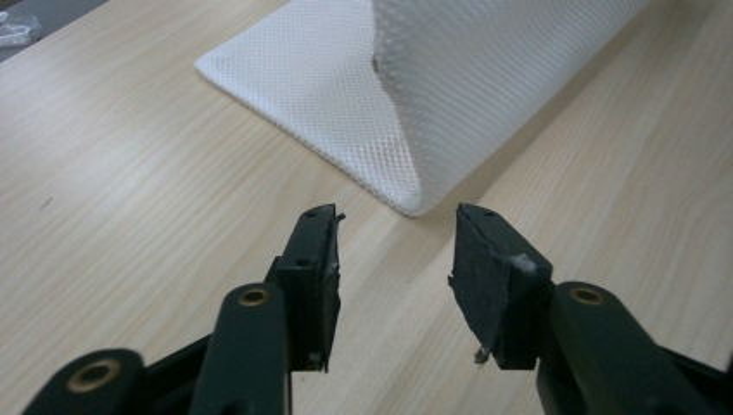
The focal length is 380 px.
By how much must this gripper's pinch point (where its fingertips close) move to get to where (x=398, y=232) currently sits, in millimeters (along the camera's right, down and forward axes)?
(7, 6, 89)

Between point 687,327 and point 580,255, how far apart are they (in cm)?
5.0

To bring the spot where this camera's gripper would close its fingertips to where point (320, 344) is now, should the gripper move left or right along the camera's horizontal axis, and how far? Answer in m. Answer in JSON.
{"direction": "left", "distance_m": 0.019}

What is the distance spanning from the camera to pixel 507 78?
189 mm

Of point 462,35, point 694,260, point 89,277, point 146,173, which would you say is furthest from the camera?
point 146,173

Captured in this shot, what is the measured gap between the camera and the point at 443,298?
0.18 m

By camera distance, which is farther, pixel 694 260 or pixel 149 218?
pixel 149 218

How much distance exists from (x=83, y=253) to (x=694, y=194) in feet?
1.11

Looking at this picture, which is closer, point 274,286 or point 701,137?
point 274,286

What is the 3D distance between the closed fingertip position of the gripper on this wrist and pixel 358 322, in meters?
0.08

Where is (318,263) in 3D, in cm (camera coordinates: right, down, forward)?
(-1.0, 1.1, 7.7)

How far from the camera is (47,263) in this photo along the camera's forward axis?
0.709 ft

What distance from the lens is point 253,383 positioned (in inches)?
2.06

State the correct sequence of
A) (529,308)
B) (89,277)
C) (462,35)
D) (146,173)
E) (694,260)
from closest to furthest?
(529,308) < (462,35) < (694,260) < (89,277) < (146,173)

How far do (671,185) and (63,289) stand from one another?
1.102 feet

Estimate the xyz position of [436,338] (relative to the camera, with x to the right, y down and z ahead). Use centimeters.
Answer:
(3.2, 5.9, 17.1)

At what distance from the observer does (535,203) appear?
0.20 meters

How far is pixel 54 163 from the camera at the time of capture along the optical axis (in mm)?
261

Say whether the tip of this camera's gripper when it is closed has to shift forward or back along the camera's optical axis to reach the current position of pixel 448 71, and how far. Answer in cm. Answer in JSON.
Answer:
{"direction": "forward", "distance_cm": 4.4}

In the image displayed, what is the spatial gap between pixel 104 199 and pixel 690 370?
284mm

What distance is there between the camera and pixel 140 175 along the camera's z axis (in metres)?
0.24

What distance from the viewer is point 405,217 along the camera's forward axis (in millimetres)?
207

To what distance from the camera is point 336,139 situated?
241 mm

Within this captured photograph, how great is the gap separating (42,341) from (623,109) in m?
0.35

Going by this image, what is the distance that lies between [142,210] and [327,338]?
19.9 centimetres

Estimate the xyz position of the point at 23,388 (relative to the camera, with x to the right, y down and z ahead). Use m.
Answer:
(-0.164, 0.086, 0.179)

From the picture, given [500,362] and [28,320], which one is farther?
[28,320]
